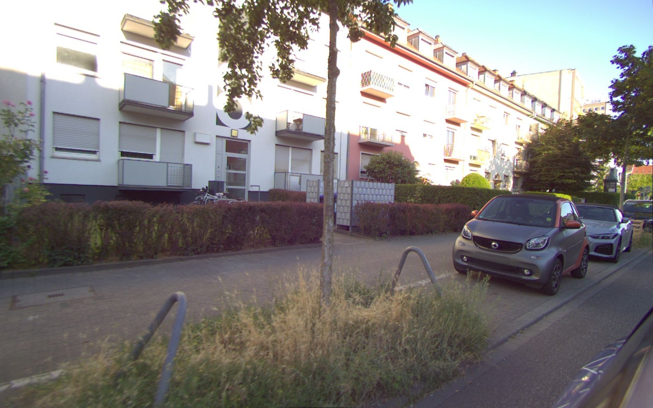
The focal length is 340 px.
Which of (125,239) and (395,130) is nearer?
(125,239)

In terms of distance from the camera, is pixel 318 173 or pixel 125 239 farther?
pixel 318 173

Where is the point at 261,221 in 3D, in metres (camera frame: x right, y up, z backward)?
(-1.34, -0.46, -7.43)

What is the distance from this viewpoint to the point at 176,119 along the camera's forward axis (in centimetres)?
1333

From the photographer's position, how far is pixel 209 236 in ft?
22.5

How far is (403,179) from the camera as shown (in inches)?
713

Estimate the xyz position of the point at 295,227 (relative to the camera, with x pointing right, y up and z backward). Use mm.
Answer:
(-628, -614, -7896)

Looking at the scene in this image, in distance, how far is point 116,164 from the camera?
12091 millimetres

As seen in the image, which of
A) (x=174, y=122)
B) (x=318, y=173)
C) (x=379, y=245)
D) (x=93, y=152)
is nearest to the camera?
(x=379, y=245)

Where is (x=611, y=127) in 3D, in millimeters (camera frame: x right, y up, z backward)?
(12162, 2946, -14200)

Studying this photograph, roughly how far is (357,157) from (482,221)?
45.8 ft

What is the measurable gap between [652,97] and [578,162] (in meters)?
23.0

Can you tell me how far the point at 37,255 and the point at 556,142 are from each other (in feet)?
131

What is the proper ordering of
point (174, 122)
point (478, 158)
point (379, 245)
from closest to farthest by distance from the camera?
1. point (379, 245)
2. point (174, 122)
3. point (478, 158)

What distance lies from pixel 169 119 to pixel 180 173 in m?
2.07

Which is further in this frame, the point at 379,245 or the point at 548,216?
the point at 379,245

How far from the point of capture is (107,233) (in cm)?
563

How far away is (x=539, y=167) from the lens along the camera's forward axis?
113ft

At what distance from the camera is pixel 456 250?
6.16 metres

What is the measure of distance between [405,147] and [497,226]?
1745 cm

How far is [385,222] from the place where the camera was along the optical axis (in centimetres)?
1007

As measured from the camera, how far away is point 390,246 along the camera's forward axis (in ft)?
28.9

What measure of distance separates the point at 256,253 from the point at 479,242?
436 centimetres
